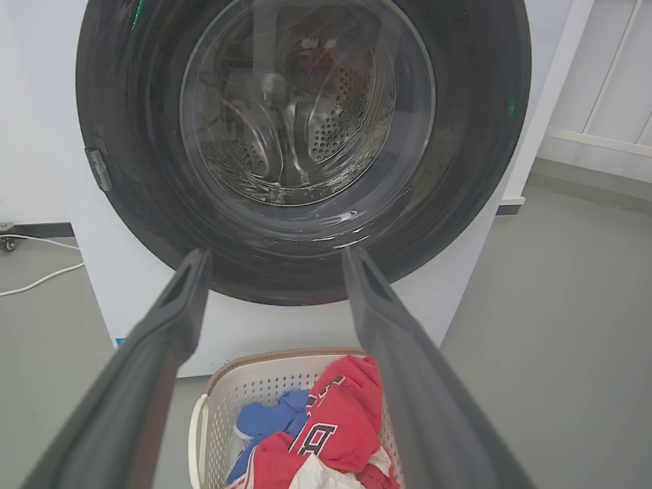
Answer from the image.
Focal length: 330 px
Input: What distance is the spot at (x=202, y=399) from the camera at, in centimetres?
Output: 43.1 centimetres.
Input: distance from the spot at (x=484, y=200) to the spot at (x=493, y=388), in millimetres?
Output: 436 millimetres.
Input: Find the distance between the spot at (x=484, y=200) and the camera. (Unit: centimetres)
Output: 45.1 centimetres.
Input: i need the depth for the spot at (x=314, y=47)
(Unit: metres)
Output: 0.378 metres.
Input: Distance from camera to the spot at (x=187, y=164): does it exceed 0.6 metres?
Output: No.
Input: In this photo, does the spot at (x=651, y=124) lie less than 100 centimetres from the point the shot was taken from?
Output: No.
